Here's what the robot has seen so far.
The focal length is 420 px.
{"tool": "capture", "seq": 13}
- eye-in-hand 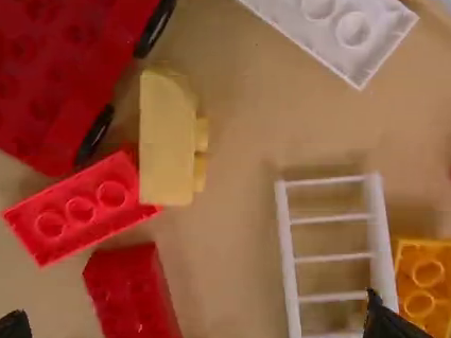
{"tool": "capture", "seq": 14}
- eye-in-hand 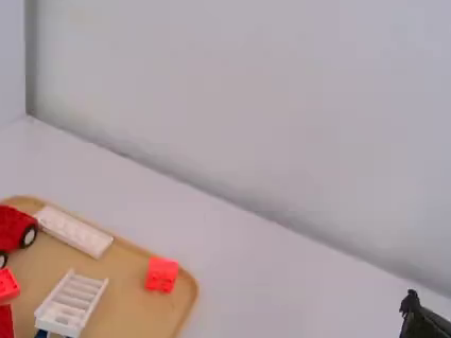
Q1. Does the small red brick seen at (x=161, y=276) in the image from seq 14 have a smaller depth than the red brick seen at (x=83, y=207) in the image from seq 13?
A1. No.

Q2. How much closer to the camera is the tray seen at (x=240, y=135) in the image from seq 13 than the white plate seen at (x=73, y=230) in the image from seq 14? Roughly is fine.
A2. 309 mm.

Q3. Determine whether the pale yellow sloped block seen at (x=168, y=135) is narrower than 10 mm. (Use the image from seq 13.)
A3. No.

